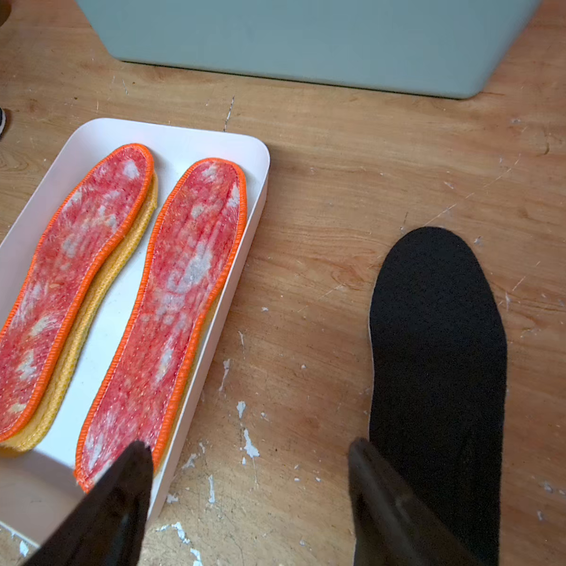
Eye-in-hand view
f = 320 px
If this photo were rotated a quarter turn anticlockwise, which part would the red-and-white mottled insole near (x=92, y=220) end up in, bottom or top?
A: bottom
B: top
A
If the arm carries something sideways from the black insole near (x=437, y=335) to the red-and-white mottled insole near (x=92, y=220), which direction does it move across the picture, right or left?
A: right
B: left
B
Do you disagree or agree: the gripper isn't to the right of the black insole near (x=437, y=335) in the wrist camera image.
A: disagree
B: agree
B
Measuring distance in pixels from the image's bottom edge, which of the red-and-white mottled insole near (x=92, y=220) or the black insole near (x=437, y=335) is farther?
A: the red-and-white mottled insole
B: the black insole
A
